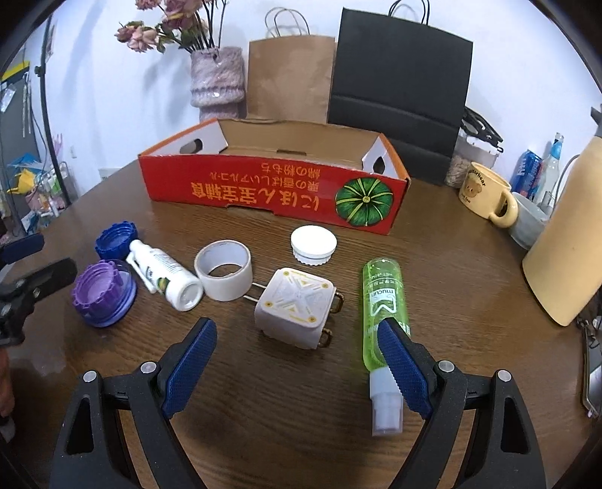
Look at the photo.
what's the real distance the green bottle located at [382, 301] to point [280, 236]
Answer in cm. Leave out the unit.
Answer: 12.5
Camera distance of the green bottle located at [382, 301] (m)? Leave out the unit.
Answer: 0.142
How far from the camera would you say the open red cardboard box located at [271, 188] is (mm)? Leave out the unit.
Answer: 231
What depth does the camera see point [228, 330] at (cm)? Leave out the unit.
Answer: 15.2
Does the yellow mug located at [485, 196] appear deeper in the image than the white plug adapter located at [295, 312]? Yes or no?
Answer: yes
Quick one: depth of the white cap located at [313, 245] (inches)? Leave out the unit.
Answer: 7.9
